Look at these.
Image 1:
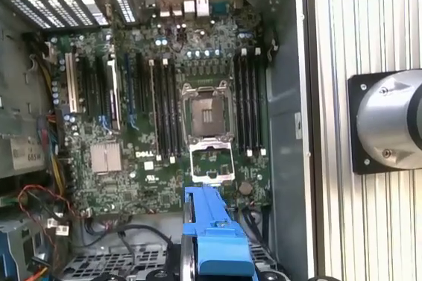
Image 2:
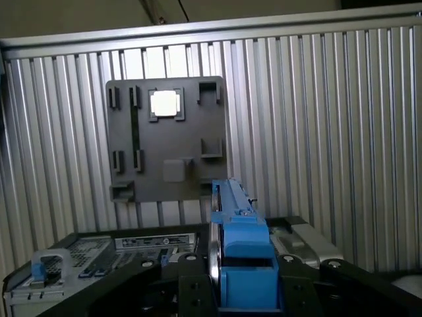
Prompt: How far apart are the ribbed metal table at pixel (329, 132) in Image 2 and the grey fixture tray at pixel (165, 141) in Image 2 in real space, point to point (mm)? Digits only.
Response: 293

